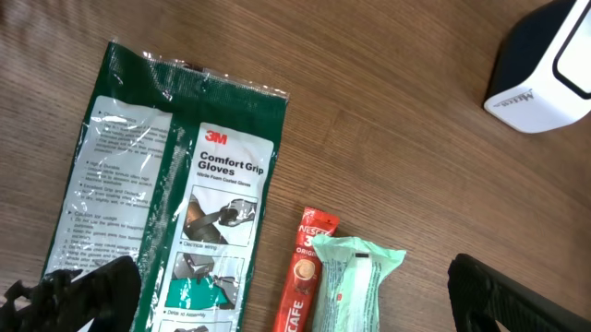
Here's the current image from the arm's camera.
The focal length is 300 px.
- Which direction, right or left, do you sweep the green packet near (177, 147) to get it farther from the gripper, as the camera sees it?
= left
- In normalised coordinates running from -1 at the left edge to +1 at the right edge, is the green packet near (177, 147)'s horizontal coordinate positive or negative?
= negative
